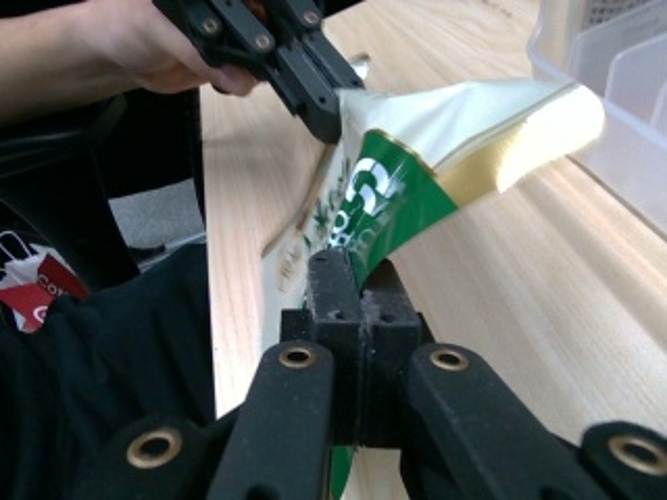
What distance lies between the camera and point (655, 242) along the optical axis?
0.20m

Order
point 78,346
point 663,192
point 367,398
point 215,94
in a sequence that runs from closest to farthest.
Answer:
point 367,398, point 663,192, point 78,346, point 215,94

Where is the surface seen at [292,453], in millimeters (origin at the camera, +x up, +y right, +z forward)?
(-23, -5, 51)

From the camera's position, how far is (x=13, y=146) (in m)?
0.33

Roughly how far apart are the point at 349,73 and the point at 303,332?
0.13 m

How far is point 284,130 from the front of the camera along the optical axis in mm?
342

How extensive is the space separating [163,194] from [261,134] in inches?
50.39

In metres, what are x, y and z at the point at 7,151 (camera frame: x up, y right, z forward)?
(0.078, -0.256, 0.336)

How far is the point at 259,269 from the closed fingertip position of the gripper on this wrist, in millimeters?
146

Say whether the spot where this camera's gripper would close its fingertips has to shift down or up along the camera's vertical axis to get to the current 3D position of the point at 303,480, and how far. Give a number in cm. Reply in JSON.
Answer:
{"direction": "down", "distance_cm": 1.8}

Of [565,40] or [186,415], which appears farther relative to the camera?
[186,415]

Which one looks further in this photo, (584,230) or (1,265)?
(1,265)

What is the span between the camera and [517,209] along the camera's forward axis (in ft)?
0.75

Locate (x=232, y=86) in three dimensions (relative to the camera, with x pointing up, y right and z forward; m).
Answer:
(0.081, -0.050, 0.221)

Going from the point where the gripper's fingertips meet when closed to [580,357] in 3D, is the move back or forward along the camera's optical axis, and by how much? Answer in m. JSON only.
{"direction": "forward", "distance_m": 0.060}

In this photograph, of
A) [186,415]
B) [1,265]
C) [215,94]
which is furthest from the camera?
[1,265]

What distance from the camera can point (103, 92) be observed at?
0.32 m

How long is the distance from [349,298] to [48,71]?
1.054 feet

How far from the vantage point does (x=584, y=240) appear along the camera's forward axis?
0.20 m

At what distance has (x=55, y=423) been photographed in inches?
10.22

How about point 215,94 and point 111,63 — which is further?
point 215,94

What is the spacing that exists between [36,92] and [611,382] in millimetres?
383

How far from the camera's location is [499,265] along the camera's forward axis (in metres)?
0.21

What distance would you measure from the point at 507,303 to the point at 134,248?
1298 millimetres

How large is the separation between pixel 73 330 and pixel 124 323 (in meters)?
0.05

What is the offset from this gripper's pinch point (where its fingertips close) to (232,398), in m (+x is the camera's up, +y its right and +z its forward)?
(-0.061, -0.047, 0.090)

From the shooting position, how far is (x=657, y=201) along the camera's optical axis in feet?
0.59
